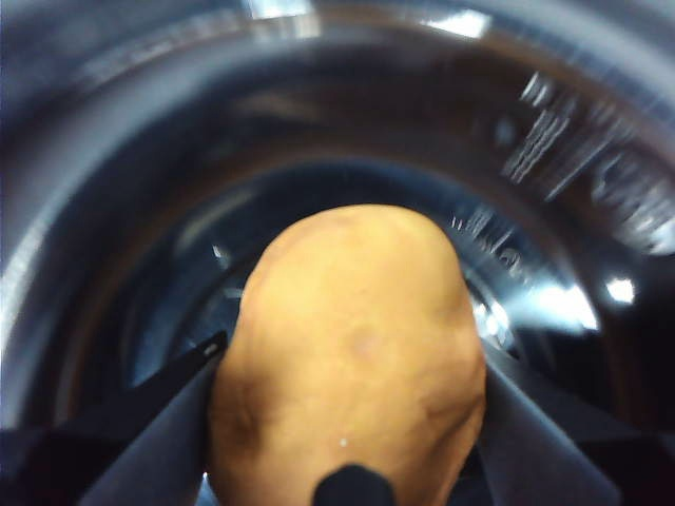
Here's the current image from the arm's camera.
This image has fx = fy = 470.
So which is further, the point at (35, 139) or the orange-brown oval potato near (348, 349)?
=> point at (35, 139)
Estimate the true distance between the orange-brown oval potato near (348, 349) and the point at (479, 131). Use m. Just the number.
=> 0.080
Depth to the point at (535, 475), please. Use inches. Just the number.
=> 3.6
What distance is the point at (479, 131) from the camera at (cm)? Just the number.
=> 13.5
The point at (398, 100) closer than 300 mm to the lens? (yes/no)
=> yes
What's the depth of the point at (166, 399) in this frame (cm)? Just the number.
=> 9.1
